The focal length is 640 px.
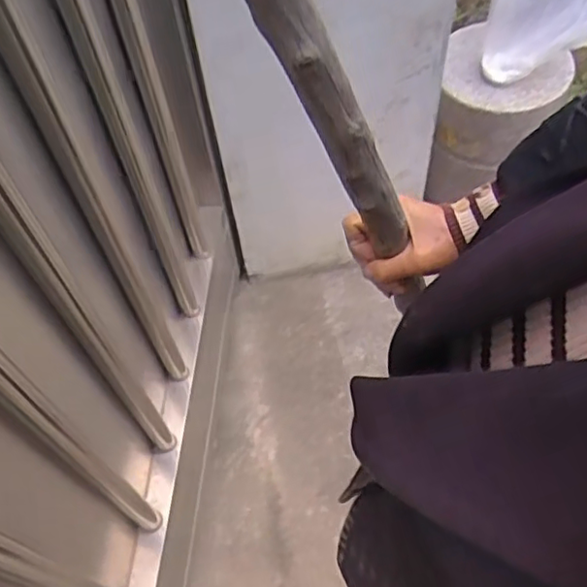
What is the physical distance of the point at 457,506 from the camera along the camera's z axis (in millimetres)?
202

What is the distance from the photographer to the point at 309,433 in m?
1.249

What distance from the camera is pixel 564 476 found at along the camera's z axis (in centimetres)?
18.7

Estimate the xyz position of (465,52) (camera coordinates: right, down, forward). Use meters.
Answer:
(0.327, -0.454, 1.279)

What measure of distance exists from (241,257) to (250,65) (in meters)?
0.472

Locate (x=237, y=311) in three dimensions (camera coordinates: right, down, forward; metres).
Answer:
(-0.127, 0.045, 1.423)

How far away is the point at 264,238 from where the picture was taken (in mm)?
1342

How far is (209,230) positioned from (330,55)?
34.60 inches

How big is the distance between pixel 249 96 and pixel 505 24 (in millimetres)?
470

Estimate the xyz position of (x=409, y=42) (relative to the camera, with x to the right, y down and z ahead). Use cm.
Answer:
(17.7, -38.0, 102.4)

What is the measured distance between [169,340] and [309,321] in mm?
447

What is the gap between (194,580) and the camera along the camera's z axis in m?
1.085

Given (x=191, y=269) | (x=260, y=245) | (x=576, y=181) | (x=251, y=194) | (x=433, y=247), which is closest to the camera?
(x=576, y=181)

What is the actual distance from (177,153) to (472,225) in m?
0.620

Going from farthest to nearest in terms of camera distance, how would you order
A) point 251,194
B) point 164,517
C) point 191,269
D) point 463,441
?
point 251,194 → point 191,269 → point 164,517 → point 463,441

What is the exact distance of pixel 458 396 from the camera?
0.212 metres

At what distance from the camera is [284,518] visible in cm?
115.9

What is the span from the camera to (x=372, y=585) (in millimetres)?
465

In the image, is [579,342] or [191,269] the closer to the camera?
[579,342]

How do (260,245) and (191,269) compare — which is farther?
(260,245)

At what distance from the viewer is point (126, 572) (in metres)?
0.862

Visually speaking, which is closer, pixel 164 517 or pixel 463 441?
pixel 463 441

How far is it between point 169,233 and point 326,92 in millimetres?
736
